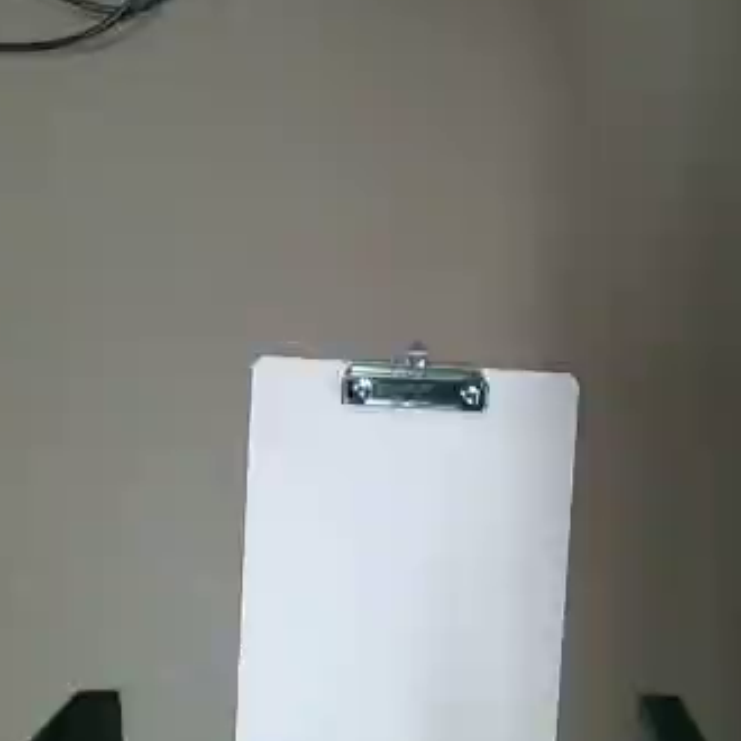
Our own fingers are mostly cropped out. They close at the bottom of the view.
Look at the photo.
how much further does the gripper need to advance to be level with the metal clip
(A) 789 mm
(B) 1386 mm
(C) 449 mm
(C)

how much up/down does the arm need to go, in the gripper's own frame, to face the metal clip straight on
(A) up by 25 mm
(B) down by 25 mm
(A)

